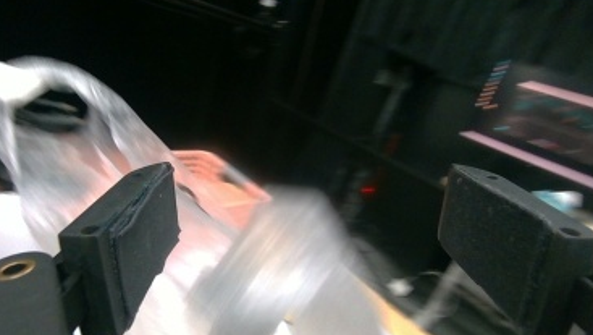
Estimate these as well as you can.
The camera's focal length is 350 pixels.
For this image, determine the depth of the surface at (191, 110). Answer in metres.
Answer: Roughly 1.558 metres
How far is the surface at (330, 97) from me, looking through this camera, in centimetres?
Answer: Roughly 162.7 centimetres
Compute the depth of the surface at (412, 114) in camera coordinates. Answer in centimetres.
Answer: Roughly 215.0 centimetres
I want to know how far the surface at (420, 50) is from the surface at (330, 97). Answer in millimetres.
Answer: Roughly 926 millimetres
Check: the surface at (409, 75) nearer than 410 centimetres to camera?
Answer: Yep
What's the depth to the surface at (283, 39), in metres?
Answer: Roughly 1.604 metres
